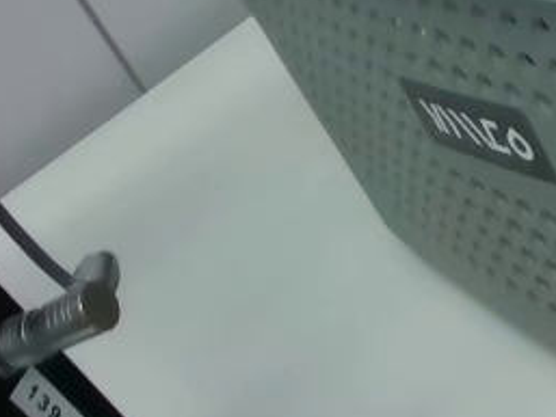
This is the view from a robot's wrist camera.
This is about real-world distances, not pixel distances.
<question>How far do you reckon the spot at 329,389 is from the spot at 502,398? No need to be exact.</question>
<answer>Approximately 0.07m</answer>
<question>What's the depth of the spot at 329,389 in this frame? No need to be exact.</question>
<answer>Approximately 0.43m</answer>
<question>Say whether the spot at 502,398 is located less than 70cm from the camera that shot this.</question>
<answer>Yes</answer>
